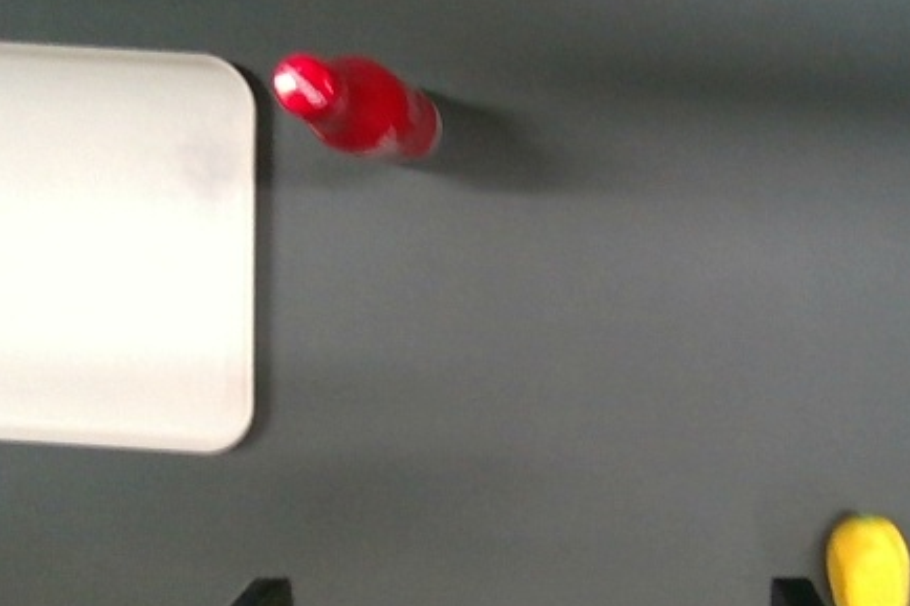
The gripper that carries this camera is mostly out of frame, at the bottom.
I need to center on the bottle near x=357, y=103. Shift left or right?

left

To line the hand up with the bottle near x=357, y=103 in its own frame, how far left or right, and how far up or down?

left: 3.8 inches / up: 4.9 inches

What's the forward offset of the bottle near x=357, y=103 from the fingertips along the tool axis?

10.0 inches

